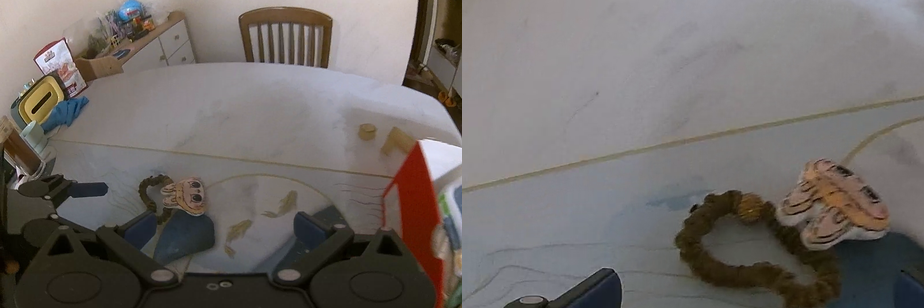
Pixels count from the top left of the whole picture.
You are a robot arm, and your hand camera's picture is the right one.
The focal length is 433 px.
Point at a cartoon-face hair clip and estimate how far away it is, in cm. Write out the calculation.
Position in the image: (836, 209)
Edges: (796, 181), (866, 240)
Size in the image = √((866 − 796)² + (240 − 181)²) = 92 px
Physical size ≈ 4.4 cm
Distance from the camera = focal length × physical size ÷ size in the image = 433 × 4.4 ÷ 92 = 20.7 cm
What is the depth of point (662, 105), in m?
0.281
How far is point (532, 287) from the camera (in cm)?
18.7
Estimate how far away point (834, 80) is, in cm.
31.2
